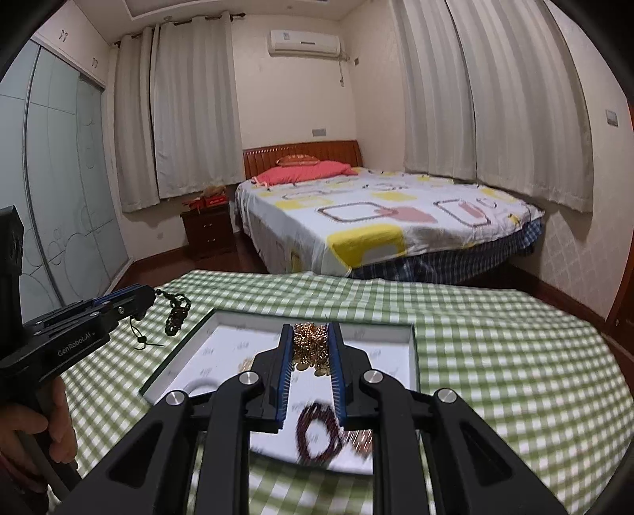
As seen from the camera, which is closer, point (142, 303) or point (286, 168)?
point (142, 303)

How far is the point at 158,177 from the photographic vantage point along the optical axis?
189.4 centimetres

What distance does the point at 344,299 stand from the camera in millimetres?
460

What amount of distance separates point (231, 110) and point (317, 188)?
1.448 metres

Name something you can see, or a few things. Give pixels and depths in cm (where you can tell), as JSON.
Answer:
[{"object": "dark red bead bracelet", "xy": [319, 434]}, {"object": "tray", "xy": [380, 337], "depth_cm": 33.3}]

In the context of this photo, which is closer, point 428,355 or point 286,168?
point 428,355

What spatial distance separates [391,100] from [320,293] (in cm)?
236.7

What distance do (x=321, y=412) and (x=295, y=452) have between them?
0.182 ft

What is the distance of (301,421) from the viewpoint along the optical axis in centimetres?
23.1

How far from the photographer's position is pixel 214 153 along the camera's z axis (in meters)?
2.092

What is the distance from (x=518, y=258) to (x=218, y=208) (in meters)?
2.445

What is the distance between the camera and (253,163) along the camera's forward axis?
7.541ft

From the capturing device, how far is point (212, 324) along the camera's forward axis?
0.398 m

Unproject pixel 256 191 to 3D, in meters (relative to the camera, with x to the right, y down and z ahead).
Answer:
(-0.389, -0.590, 1.701)

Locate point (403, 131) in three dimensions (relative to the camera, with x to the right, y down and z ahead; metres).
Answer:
(0.904, -1.339, 1.916)

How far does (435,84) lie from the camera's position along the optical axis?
1.249 meters

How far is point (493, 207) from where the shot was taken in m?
0.916

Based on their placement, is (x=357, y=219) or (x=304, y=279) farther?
(x=357, y=219)
